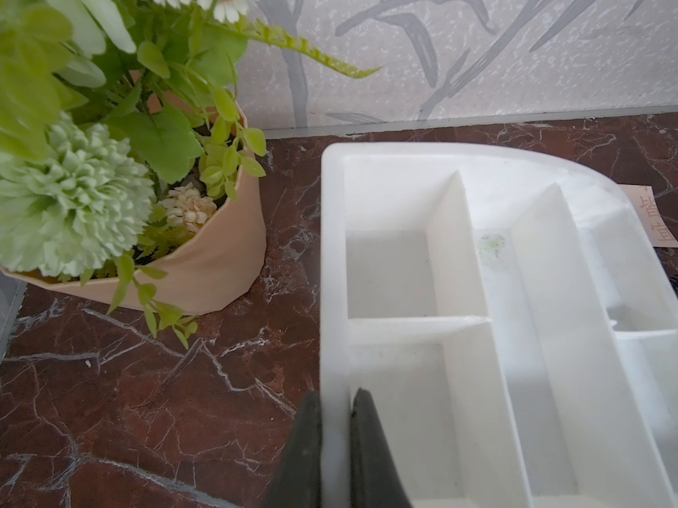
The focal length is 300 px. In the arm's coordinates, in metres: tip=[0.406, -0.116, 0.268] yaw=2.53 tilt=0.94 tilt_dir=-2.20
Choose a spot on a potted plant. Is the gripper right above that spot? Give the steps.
Potted plant: pixel (85, 148)
Where the gripper would land: (338, 407)
Offset right in the picture ≈ -0.095 m
Offset up in the picture ≈ 0.082 m
Picture right, in the arm's axes = (cos(yaw), sin(yaw)) = (cos(2.53), sin(2.53)) = (-0.819, 0.574)
Picture up, in the arm's axes = (-sin(yaw), cos(yaw)) = (-0.574, -0.819)
Move = offset right * picture right + offset up * picture up = -0.095 * (-0.819, 0.574) + 0.082 * (-0.574, -0.819) = (0.031, -0.122) m
New position = tip + move = (0.406, -0.116) + (0.031, -0.122) = (0.437, -0.238) m
Length of the move = sqrt(0.031^2 + (-0.122)^2) = 0.126 m
Lined up (within 0.02 m)? 0.126 >= 0.02, so no
